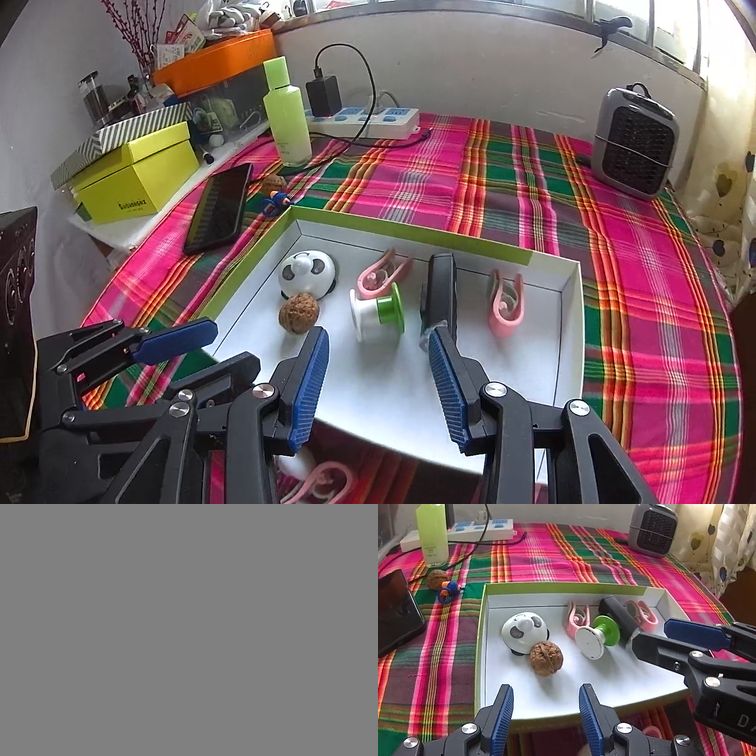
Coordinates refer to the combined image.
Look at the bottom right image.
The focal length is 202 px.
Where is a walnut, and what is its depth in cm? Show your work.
Pixel: (546, 659)
Edge pixels: (539, 642), (552, 674)
Apparent size = sqrt((552 - 539)^2 + (674 - 642)^2) = 35 px
Real size ≈ 2.9 cm
Distance = focal length * real size / apparent size = 202 * 2.9 / 35 = 16.7 cm
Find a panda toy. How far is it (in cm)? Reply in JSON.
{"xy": [525, 633], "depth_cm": 18.4}
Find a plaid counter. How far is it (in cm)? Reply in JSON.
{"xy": [382, 694], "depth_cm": 14.2}
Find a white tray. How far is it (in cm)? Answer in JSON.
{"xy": [611, 694], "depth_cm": 17.1}
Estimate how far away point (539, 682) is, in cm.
17.2
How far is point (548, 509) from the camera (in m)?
0.503
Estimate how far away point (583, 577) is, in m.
0.296
